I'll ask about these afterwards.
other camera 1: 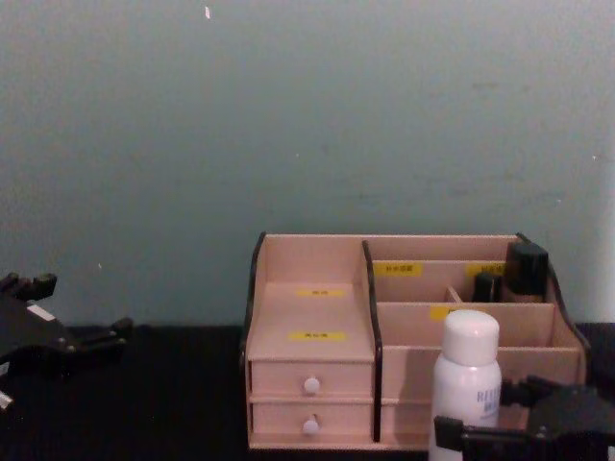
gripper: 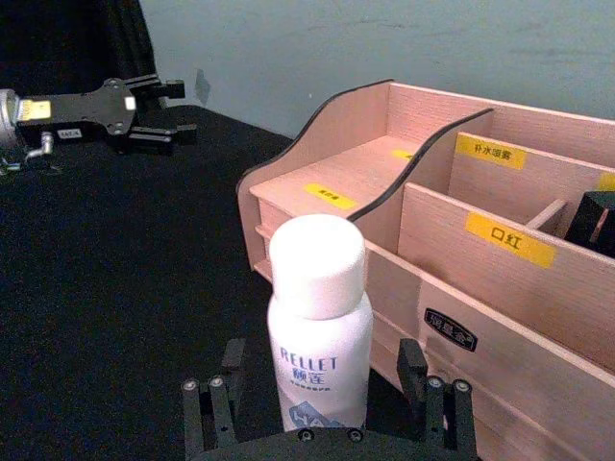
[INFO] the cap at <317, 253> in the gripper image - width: 3.4 cm.
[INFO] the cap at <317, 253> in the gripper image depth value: 13.4 cm.
